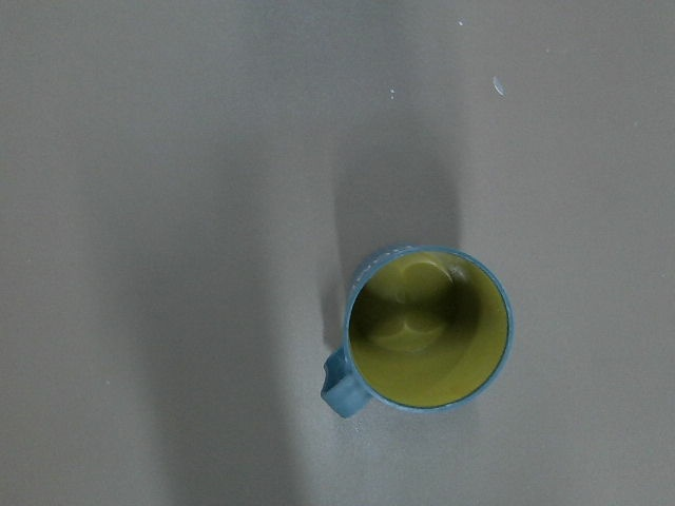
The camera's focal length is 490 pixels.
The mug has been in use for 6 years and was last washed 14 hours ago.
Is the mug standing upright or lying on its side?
The mug is standing upright.
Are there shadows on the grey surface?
Yes, there are.
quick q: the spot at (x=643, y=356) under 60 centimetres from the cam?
Yep
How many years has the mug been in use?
The mug has been in use for 6 years.
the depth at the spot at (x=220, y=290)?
33.4 centimetres
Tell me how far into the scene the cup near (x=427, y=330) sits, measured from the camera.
33.8 centimetres
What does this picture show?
A blue mug with a yellow-green inside sits on a plain grey surface, seen from above.
